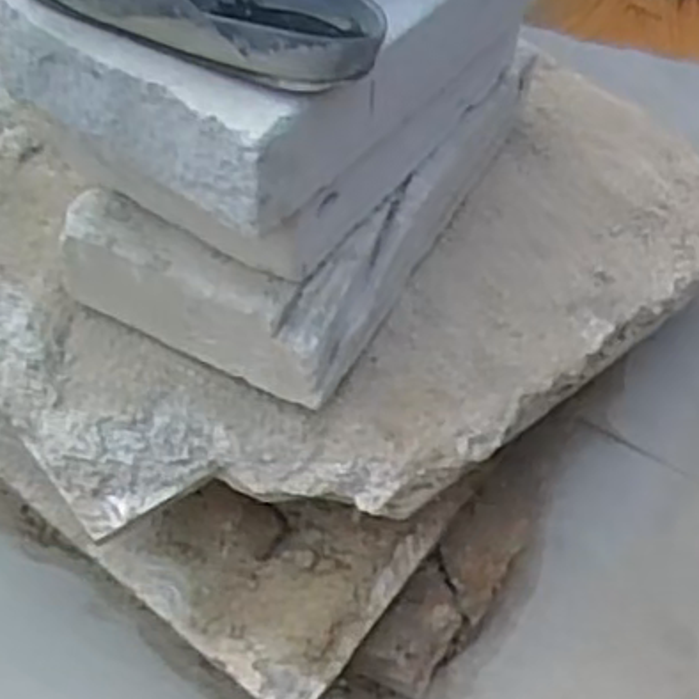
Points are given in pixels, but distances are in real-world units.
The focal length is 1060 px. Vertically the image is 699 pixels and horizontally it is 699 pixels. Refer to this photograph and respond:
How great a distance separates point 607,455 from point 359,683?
271 mm

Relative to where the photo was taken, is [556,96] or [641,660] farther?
[556,96]

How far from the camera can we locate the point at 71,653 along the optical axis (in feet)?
2.662

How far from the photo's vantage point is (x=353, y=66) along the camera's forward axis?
1.686ft

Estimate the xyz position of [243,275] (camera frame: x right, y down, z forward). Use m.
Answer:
(-0.065, -0.046, 0.653)

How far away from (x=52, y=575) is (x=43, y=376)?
0.214 meters

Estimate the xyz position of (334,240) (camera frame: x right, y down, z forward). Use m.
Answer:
(-0.010, -0.069, 0.668)

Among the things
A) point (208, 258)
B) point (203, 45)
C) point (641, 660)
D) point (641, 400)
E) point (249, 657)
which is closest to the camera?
point (203, 45)

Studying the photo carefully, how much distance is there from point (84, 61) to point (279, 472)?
28.6 centimetres

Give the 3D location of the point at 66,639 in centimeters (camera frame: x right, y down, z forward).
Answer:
(-20.8, 21.1, 81.8)

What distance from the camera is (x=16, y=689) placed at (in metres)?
0.795

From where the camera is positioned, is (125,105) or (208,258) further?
(208,258)

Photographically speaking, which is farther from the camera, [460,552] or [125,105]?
[460,552]

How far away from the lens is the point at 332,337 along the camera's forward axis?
2.156 feet

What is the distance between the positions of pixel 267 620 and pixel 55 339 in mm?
234

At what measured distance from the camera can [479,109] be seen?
77.0cm

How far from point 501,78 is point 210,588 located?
421 mm

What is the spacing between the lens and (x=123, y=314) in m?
0.708

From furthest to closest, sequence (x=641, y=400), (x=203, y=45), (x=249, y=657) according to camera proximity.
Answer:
(x=641, y=400), (x=249, y=657), (x=203, y=45)

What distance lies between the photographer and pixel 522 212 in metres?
0.820

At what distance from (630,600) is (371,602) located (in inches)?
8.66

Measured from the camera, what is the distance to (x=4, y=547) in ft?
2.812

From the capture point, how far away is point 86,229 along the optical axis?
0.672 meters
